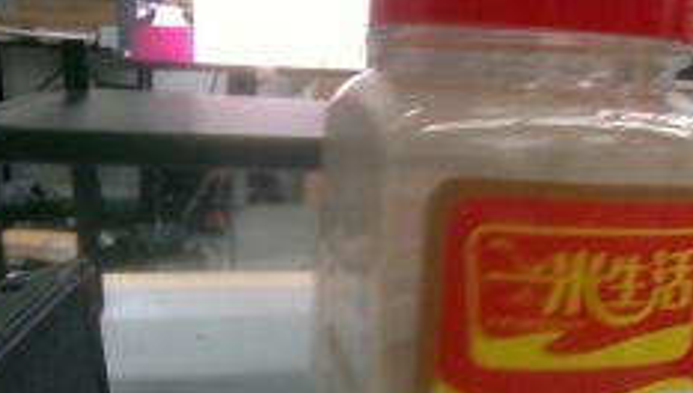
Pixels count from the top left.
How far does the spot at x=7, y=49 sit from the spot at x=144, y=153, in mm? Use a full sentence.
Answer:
Between the spot at x=144, y=153 and the spot at x=7, y=49, the distance is 3239 millimetres.
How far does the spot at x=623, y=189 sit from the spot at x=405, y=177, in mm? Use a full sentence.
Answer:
Between the spot at x=405, y=177 and the spot at x=623, y=189, the distance is 32 millimetres.
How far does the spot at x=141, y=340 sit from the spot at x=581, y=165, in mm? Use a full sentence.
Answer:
Between the spot at x=581, y=165 and the spot at x=141, y=340, the distance is 361 millimetres.
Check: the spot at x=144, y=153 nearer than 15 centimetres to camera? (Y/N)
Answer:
N
